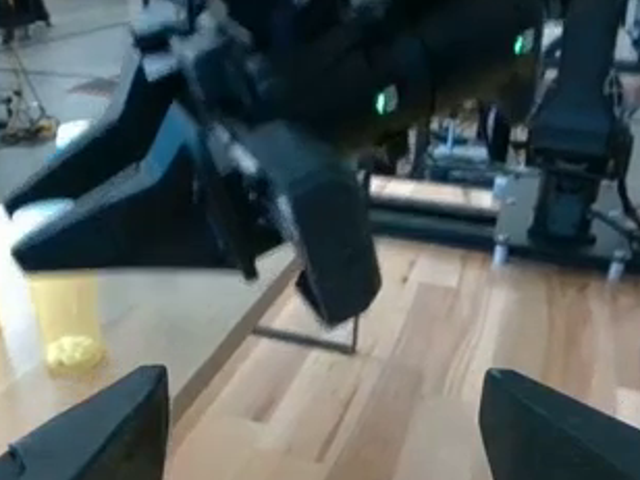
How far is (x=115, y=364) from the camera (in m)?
0.257

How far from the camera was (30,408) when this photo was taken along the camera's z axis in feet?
0.755

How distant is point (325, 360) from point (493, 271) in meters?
0.229

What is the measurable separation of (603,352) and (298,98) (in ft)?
1.401

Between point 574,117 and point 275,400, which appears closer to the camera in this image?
point 275,400

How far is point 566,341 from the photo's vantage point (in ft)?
1.808

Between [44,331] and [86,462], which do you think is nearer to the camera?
[86,462]

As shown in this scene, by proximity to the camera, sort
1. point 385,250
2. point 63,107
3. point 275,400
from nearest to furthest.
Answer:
point 275,400, point 385,250, point 63,107

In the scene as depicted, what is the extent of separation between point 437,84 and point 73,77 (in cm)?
498.4

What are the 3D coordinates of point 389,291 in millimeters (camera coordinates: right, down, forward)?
(63, 48, 621)

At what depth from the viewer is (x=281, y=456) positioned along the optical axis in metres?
0.419

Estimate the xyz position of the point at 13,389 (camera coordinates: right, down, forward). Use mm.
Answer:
(-114, 55, 240)

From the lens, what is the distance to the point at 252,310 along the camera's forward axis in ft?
0.997

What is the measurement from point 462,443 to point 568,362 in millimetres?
139

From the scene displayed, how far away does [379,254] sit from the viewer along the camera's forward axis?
0.694m

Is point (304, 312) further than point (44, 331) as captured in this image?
Yes

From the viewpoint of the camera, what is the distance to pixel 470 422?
1.496ft

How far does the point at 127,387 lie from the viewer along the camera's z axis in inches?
3.57

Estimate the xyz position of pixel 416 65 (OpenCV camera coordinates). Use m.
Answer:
(0.029, -0.054, 0.214)

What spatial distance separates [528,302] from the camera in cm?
61.1

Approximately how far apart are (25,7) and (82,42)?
1.839ft

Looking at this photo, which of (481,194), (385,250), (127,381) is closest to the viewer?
(127,381)
